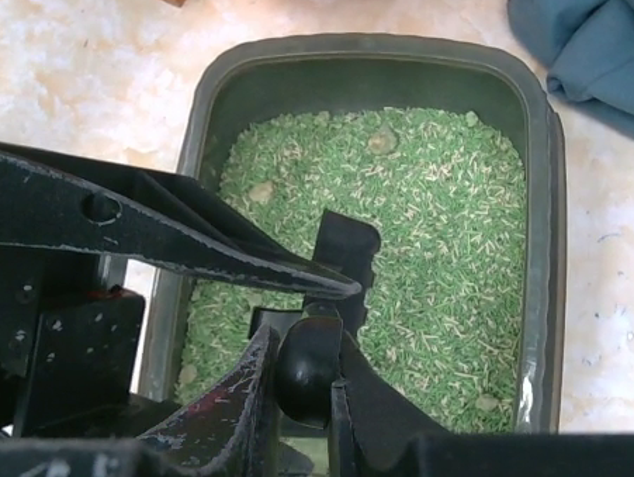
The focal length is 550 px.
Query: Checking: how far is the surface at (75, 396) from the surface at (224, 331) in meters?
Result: 0.221 m.
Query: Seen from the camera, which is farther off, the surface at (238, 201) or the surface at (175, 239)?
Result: The surface at (238, 201).
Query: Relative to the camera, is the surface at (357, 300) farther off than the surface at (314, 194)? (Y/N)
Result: N.
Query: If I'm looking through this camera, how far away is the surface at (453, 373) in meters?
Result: 0.369 m.
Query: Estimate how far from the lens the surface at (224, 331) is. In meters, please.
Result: 0.400 m.
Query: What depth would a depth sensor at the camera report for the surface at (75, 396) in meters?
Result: 0.180 m.
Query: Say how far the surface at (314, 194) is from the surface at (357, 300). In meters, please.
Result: 0.210 m.
